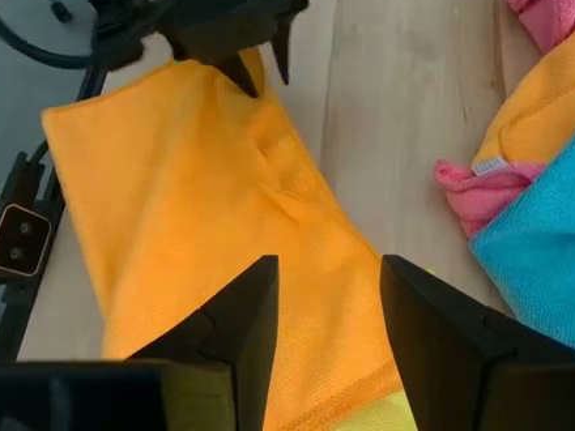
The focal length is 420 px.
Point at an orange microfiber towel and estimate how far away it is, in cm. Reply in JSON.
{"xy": [199, 195], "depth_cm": 30.6}
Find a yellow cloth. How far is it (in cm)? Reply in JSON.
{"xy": [565, 85], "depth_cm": 28.5}
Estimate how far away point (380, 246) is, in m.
0.291
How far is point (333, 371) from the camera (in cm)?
25.4
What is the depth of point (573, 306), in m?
0.230
